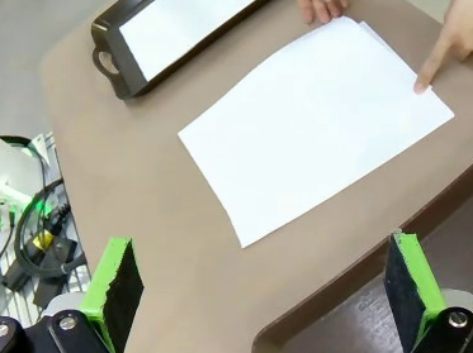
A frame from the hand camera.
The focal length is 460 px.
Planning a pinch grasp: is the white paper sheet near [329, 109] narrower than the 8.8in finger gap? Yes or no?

No

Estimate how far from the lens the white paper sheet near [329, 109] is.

Roughly 59cm from the viewpoint.

